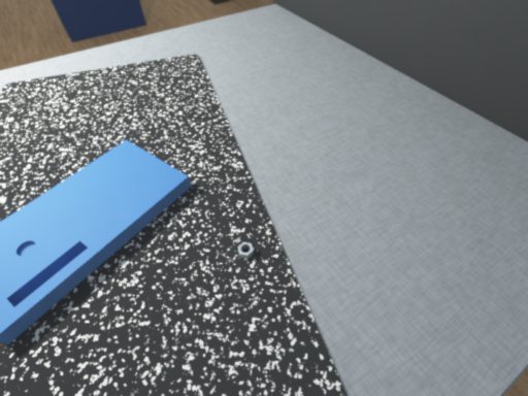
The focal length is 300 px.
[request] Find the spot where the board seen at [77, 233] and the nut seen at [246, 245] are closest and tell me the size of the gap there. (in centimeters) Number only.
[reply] 9
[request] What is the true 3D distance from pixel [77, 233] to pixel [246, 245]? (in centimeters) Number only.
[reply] 16
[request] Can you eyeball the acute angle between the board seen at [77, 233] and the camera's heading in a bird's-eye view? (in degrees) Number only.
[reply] 36
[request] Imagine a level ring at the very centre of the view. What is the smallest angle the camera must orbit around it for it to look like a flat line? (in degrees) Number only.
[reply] 51
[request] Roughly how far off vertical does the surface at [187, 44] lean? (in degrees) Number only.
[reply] 90
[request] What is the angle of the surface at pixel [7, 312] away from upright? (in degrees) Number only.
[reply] 90
